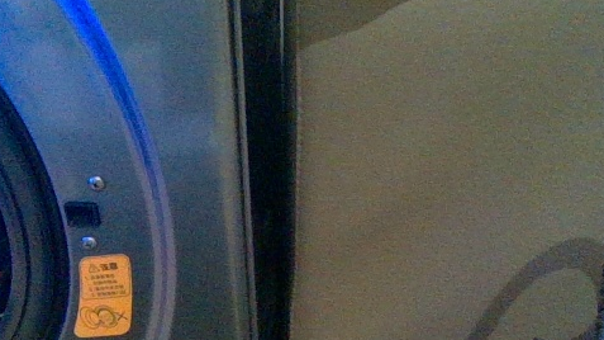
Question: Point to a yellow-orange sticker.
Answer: (103, 294)

